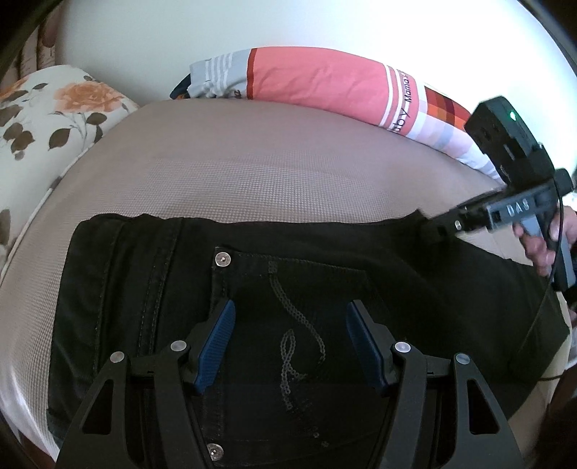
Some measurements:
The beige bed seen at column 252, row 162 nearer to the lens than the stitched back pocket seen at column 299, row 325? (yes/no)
No
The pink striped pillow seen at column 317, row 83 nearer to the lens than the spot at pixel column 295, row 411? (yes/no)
No
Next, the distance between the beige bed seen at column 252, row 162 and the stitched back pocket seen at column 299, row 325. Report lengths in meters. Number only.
0.19
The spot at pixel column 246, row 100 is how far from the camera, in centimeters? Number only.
39
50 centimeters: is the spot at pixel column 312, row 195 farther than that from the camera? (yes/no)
No
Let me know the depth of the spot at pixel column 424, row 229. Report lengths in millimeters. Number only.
177
